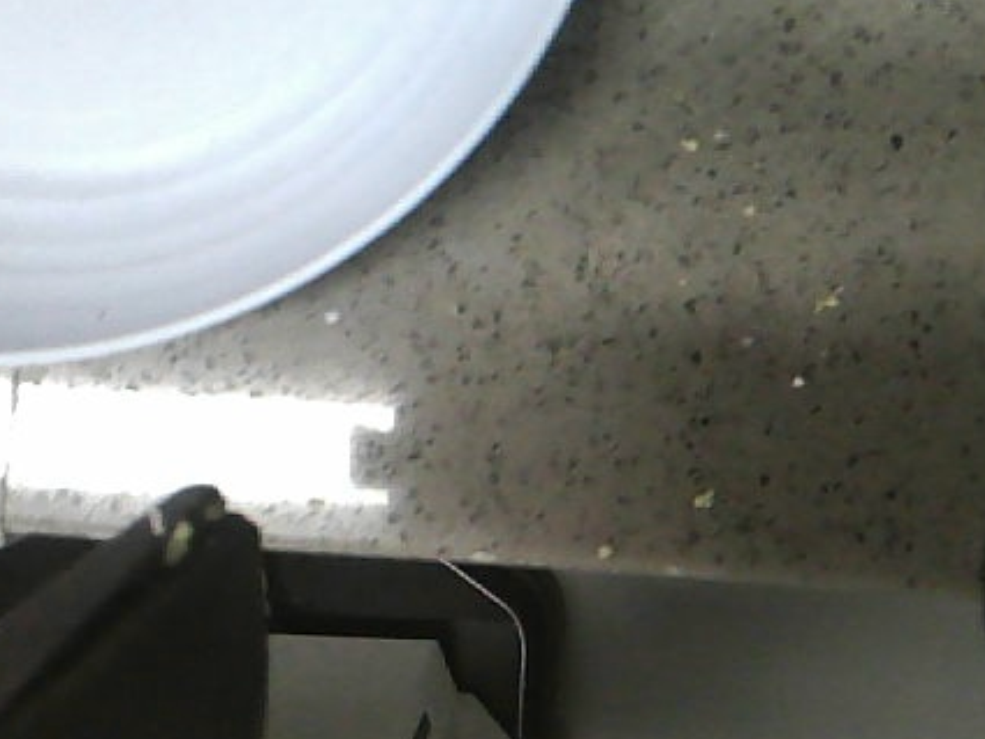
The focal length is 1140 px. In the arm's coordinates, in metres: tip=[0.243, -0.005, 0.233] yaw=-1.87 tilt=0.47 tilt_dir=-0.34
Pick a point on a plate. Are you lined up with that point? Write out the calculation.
Plate: at (151, 98)
Going straight down, the gripper lands at: (610, 464)
Offset right in the image ≈ -0.093 m
Offset up in the image ≈ 0.077 m
Image right, in the arm's axes = (cos(yaw), sin(yaw)) = (cos(-1.87), sin(-1.87)) = (-0.295, -0.956)
Image up, in the arm's axes = (-sin(yaw), cos(yaw)) = (0.956, -0.295)
Move = offset right × image right + offset up × image up = -0.093 × (-0.295, -0.956) + 0.077 × (0.956, -0.295) = (0.101, 0.066) m
Goal = tip + move = (0.243, -0.005) + (0.101, 0.066) = (0.344, 0.061) m
Length of the move = √(0.101² + 0.066²) = 0.121 m
Lined up (within 0.02 m)? 0.121 ≥ 0.02, so no
